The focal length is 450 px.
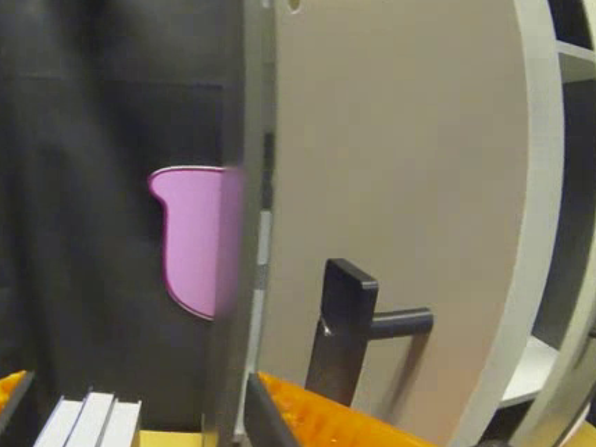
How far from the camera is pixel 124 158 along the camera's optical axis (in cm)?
61.0

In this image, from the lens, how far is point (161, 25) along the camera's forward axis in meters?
0.573

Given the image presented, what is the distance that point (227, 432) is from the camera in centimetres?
37.9

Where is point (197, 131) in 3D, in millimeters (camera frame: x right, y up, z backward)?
(-141, 152, -618)

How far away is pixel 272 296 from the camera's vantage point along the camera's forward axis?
343 millimetres

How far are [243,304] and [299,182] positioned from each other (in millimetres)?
118

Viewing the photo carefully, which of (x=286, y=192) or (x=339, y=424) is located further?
(x=286, y=192)

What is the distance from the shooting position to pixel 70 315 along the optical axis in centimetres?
64.2

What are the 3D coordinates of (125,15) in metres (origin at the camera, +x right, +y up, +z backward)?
(-0.237, 0.354, -0.558)

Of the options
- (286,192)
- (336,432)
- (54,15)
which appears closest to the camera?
(336,432)

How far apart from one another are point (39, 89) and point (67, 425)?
54.4cm

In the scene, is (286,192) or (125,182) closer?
(286,192)

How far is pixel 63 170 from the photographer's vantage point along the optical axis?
589 millimetres

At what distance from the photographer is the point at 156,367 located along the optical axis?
2.311 ft

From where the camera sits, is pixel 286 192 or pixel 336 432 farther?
pixel 286 192

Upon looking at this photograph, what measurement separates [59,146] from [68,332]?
0.354 metres

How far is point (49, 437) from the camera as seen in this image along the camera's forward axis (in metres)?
0.405

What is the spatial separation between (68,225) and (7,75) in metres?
0.286

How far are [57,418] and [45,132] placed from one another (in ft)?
1.535

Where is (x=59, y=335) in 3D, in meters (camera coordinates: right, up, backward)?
(-0.382, -0.224, -0.643)

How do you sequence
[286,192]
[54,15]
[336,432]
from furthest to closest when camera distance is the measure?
1. [54,15]
2. [286,192]
3. [336,432]

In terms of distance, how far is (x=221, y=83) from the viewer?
60.7 cm

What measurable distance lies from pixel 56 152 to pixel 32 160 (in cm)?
4.0
